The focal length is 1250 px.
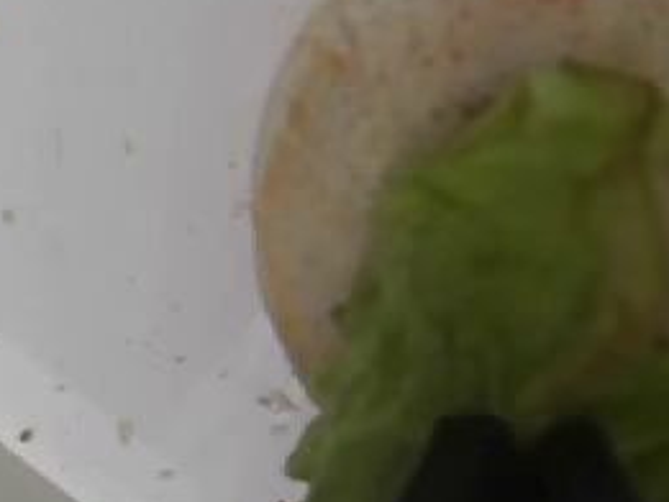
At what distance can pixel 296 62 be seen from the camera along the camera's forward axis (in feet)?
0.500

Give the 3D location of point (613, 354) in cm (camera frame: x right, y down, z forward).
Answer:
(2.7, 1.0, 11.9)

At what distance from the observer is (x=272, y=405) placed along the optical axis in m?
0.193

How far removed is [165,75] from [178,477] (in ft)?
0.229

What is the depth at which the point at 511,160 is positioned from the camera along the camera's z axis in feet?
0.410

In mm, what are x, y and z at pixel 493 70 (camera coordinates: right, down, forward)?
(18, -21, 143)

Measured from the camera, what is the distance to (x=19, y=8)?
0.567 feet

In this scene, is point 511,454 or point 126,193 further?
point 126,193

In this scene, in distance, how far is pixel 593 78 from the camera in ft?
0.445

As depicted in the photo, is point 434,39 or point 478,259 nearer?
point 478,259

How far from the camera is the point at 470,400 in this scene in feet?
0.390

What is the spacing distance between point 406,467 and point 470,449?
13 mm

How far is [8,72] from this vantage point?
17.9cm

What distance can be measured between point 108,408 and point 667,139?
0.105m

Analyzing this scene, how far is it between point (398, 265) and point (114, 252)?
7.3 cm

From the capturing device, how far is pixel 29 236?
0.192 meters

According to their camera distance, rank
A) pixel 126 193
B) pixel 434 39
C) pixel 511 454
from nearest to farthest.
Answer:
pixel 511 454, pixel 434 39, pixel 126 193

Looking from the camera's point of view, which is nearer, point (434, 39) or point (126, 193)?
point (434, 39)

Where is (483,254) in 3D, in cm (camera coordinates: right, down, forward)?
(1.4, 0.0, 12.0)

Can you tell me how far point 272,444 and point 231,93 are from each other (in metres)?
0.058

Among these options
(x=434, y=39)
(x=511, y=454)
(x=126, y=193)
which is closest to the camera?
(x=511, y=454)

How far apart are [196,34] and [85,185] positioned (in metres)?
0.031

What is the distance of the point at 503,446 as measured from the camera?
11.1cm
